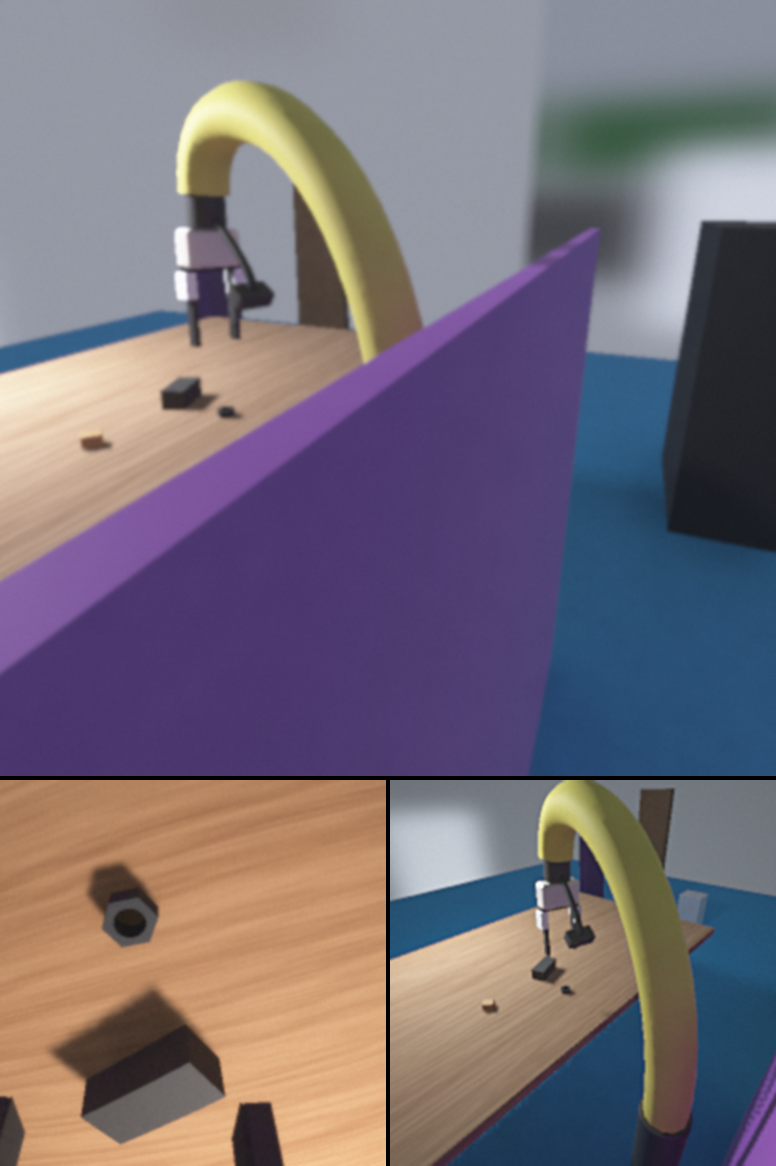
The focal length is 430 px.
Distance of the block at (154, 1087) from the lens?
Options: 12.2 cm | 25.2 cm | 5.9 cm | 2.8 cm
25.2 cm

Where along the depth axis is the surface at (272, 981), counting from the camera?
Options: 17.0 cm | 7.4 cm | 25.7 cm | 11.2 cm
25.7 cm

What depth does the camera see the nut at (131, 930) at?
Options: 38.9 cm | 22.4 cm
22.4 cm

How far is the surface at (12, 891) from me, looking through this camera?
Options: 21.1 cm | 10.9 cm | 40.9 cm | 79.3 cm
21.1 cm

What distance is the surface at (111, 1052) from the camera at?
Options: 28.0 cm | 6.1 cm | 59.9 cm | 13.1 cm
28.0 cm

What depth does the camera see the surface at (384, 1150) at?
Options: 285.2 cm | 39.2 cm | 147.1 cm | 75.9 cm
39.2 cm

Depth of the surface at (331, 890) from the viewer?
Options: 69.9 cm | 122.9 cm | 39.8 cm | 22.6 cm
22.6 cm

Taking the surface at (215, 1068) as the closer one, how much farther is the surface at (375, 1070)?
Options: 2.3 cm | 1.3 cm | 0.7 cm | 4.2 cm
4.2 cm

